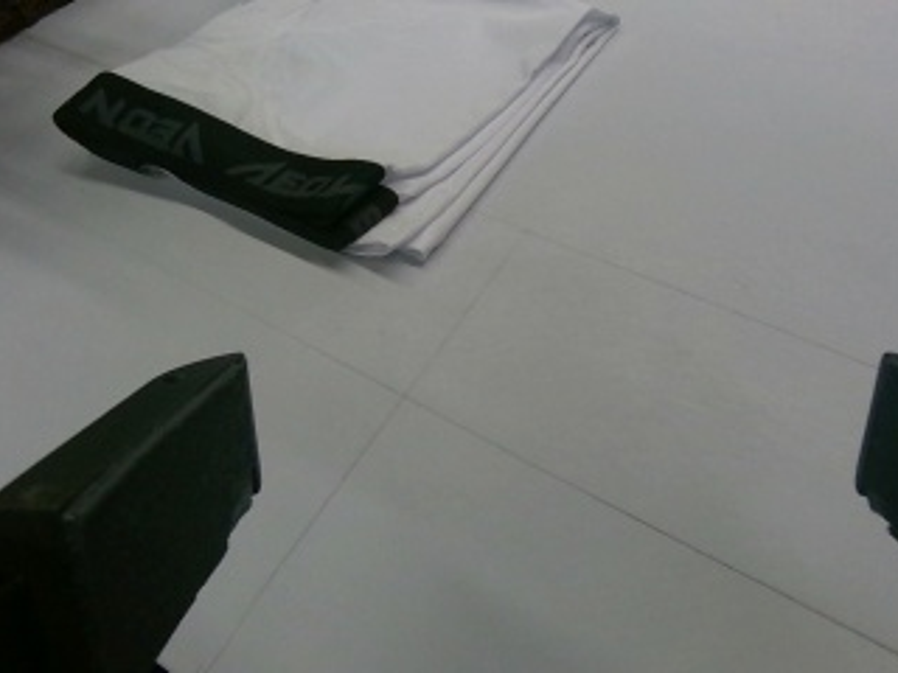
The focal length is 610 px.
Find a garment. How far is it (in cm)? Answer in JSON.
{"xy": [394, 91], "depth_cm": 31.7}
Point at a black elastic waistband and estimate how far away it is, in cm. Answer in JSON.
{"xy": [318, 197], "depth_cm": 24.9}
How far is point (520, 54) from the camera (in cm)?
33.2
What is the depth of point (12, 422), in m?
0.225
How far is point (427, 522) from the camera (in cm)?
19.8
